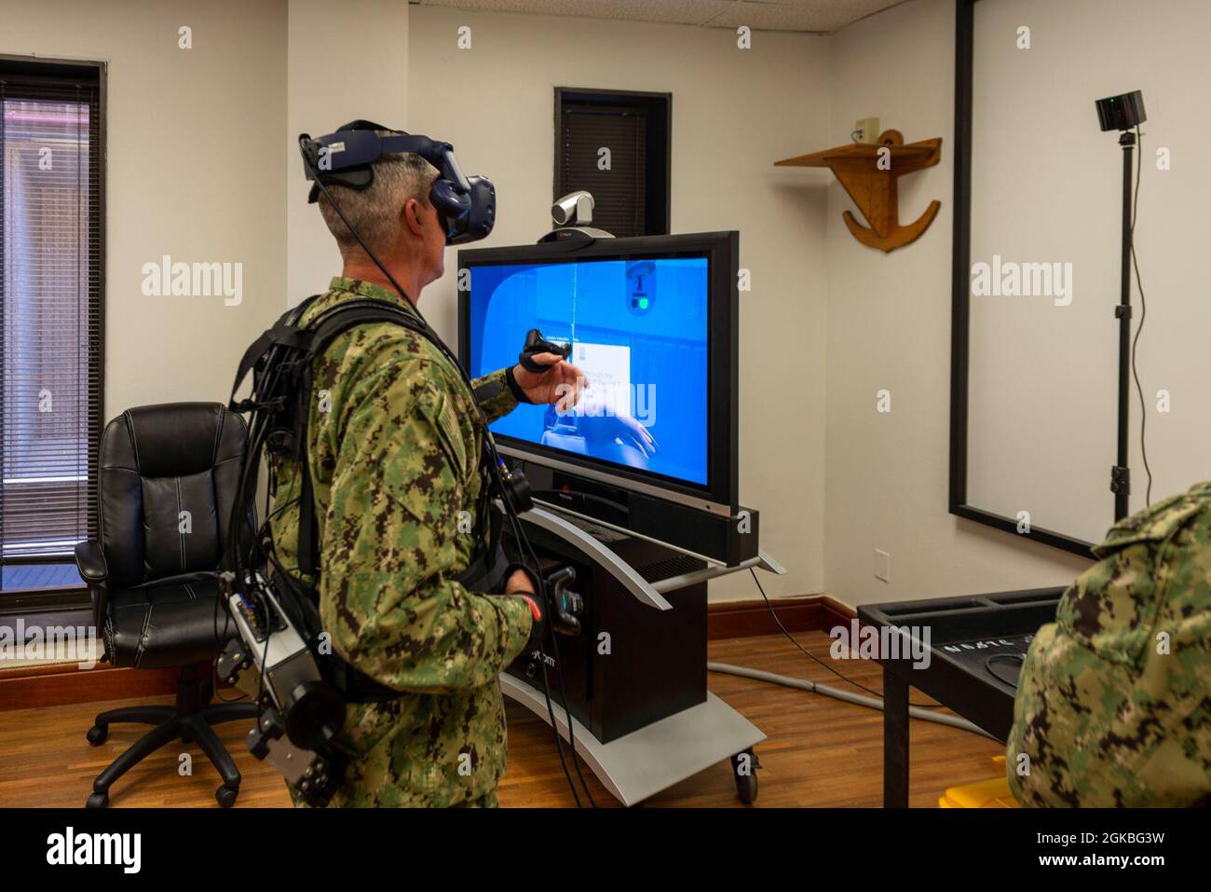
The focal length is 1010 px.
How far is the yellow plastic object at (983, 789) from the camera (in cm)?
202.3
